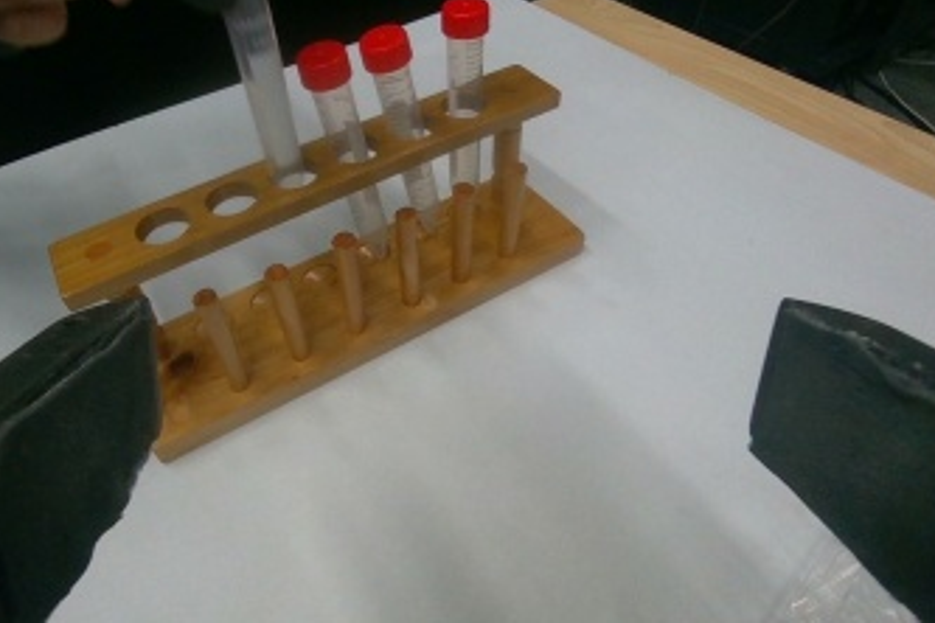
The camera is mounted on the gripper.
Need the farther of the red screw cap near 324,68 and the wooden stand from the camera. Reply in plain English.
=> When the red screw cap near 324,68 and the wooden stand are compared by camera distance, the farther is the wooden stand.
How wide does the hand have to open to take the red screw cap near 324,68? Reply in plain English.
=> Width-wise, the red screw cap near 324,68 comes in at 2.0 cm.
